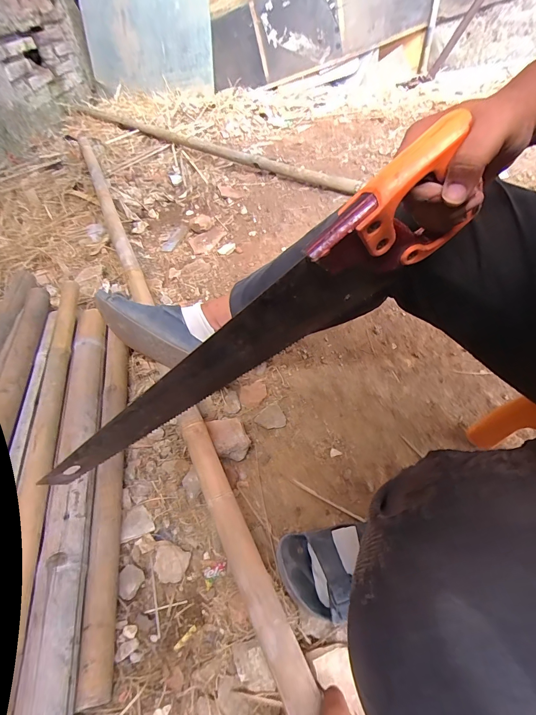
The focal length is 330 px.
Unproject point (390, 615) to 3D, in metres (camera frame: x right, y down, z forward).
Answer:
(0.048, 0.101, 0.131)

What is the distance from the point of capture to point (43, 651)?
394 millimetres

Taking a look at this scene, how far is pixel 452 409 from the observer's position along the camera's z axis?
65.9 cm

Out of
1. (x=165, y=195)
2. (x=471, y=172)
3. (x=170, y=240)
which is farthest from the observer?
(x=165, y=195)

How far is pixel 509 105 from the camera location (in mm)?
250

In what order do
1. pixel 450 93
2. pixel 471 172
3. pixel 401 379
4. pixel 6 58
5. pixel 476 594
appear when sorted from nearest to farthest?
pixel 476 594
pixel 471 172
pixel 401 379
pixel 6 58
pixel 450 93

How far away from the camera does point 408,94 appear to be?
2.024 meters

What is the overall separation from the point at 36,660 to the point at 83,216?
1199mm

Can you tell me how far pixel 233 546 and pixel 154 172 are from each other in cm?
154.0

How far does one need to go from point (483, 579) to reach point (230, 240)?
1080 mm

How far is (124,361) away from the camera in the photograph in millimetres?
685

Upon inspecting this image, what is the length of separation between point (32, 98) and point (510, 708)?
269.0 cm

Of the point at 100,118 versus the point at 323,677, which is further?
the point at 100,118

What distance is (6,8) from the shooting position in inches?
65.20

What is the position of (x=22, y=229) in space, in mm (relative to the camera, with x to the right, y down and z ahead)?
(-797, -417, 1084)

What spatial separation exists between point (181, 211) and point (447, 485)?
133.0 centimetres

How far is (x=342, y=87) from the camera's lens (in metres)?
2.067

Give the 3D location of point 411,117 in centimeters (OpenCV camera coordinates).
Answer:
(83.0, -138.5, 193.0)

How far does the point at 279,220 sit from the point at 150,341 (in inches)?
30.53

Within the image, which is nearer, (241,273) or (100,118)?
(241,273)

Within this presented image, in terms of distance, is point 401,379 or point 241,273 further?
point 241,273

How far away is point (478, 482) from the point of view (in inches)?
6.37

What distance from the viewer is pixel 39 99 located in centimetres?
188.4
